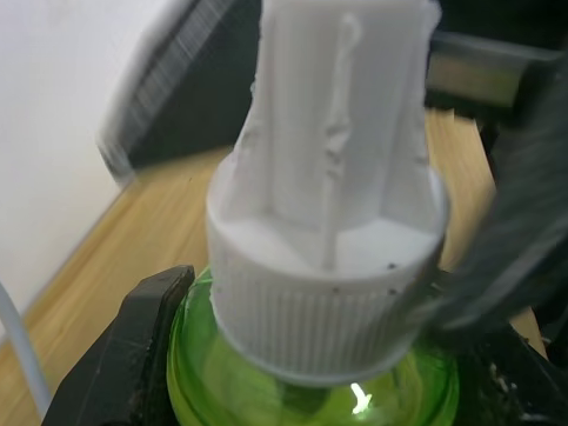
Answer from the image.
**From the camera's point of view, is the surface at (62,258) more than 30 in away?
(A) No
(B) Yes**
A

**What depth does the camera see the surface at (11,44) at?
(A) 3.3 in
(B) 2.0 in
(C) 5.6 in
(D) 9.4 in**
D

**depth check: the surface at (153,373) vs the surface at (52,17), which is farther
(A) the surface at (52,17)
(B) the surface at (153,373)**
A

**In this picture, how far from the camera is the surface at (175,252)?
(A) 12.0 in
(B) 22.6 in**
A

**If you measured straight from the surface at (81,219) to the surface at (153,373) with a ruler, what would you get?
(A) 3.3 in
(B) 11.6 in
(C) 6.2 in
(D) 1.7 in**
B

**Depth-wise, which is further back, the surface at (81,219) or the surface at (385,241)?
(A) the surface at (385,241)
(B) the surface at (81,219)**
B

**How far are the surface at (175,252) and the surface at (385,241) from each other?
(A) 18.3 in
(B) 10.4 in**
B

